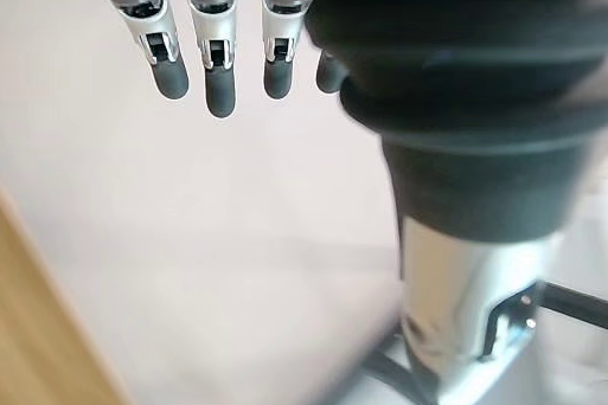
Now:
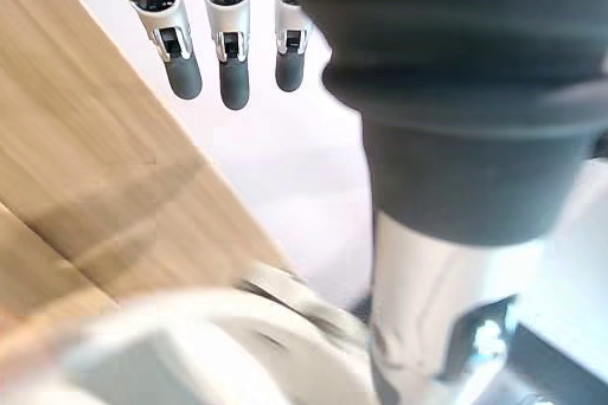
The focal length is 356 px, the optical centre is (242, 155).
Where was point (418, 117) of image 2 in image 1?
on the gripper
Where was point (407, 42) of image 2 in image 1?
on the gripper
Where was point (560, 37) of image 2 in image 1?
on the gripper
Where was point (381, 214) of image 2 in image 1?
on the gripper
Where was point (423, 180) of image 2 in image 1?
on the gripper
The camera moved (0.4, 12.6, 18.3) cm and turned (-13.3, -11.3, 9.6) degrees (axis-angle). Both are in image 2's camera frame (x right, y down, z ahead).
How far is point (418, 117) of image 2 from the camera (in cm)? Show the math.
Match in image 1: it moves with the camera, so can't triangulate
Depth ~ 5.3 cm
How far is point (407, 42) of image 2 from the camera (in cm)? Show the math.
Match in image 1: it moves with the camera, so can't triangulate
Depth ~ 5.1 cm
